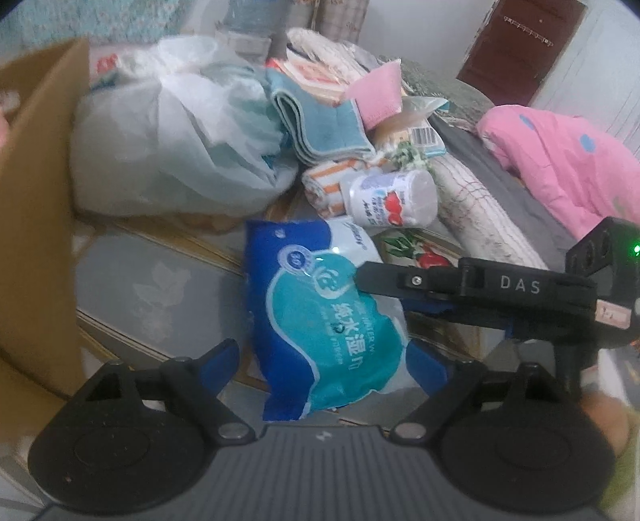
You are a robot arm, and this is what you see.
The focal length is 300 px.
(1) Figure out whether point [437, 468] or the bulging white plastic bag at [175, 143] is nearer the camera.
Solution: Point [437, 468].
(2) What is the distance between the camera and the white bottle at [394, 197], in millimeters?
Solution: 220 mm.
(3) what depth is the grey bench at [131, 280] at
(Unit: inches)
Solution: 6.9 in.
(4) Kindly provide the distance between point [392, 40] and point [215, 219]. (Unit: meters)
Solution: 2.246 m.
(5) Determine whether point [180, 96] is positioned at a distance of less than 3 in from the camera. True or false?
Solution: False.
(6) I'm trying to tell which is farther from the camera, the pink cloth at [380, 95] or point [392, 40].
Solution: Point [392, 40].
